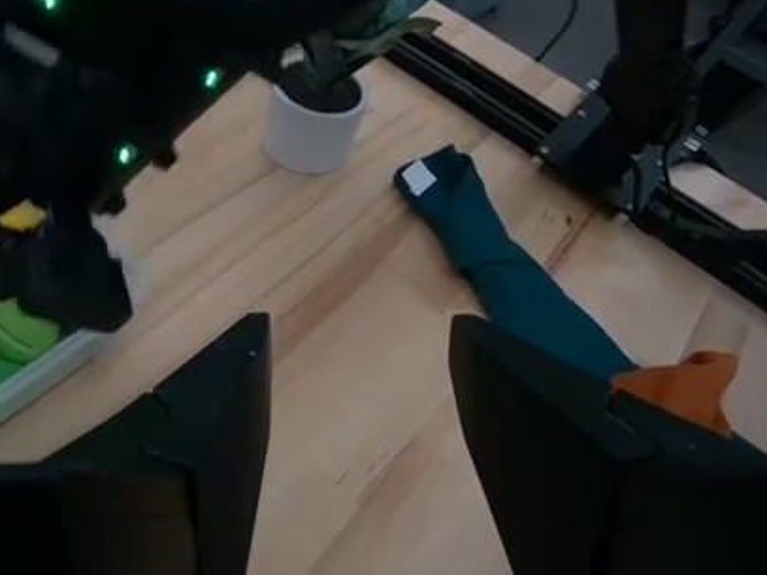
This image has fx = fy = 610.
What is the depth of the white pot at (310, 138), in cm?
59.0
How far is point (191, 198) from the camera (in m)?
0.561
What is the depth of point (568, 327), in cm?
54.0
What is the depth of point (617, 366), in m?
0.528
